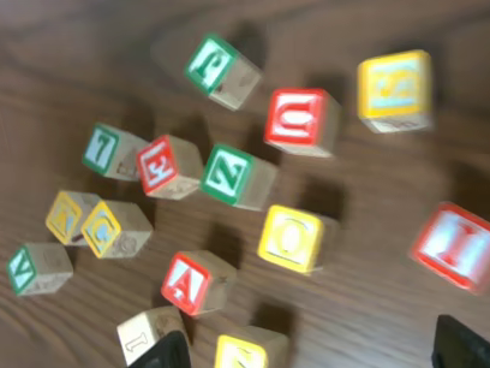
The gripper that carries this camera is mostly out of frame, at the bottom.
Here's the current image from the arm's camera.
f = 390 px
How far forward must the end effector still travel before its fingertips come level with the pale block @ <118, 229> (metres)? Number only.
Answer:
0.156
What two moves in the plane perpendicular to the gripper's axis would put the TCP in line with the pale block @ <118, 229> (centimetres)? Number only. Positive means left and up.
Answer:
[12.1, -4.4]
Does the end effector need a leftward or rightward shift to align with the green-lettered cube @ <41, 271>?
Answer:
left
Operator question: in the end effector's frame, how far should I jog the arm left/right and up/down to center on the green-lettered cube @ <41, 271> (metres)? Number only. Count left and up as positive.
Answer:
[0.197, -0.089]
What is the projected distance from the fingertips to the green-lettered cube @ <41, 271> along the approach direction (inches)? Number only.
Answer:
6.9
